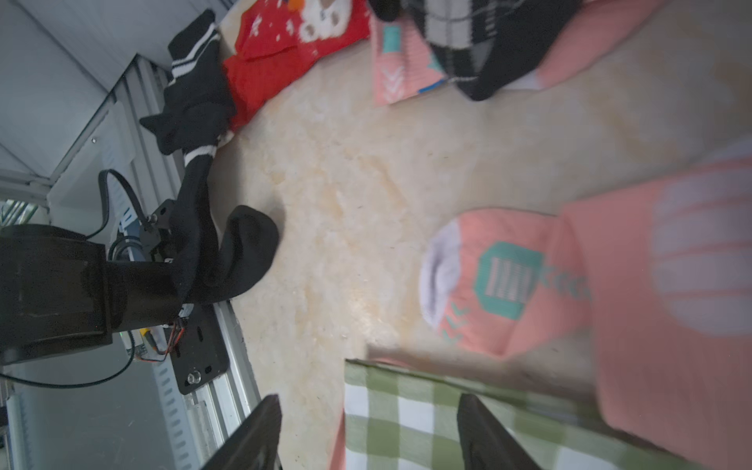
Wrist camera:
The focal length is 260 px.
fingers to the checked cloth at (400, 404) how far It measures 11.1 centimeters.
